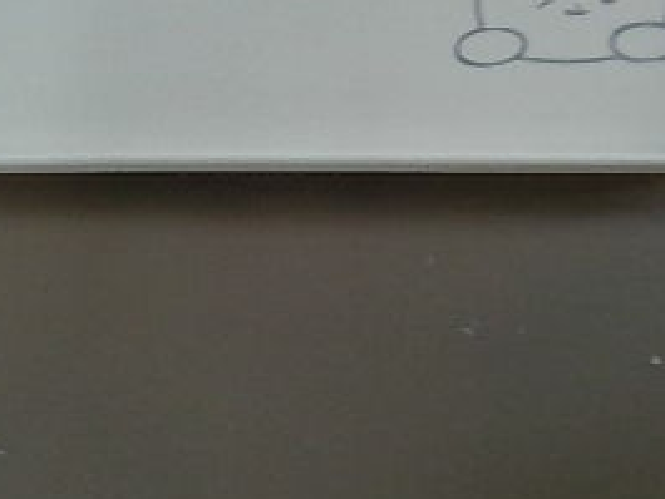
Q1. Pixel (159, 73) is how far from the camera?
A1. around 14.4 in

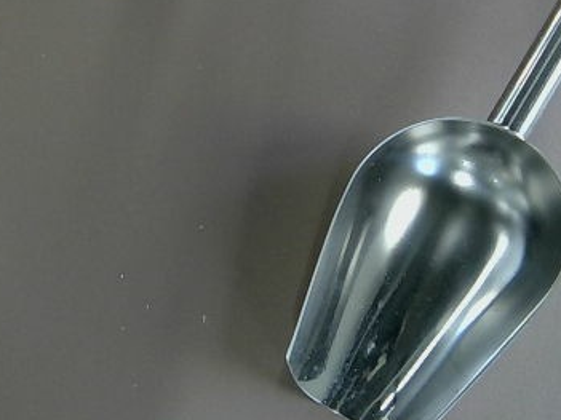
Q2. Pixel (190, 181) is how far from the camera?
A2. around 13.8 in

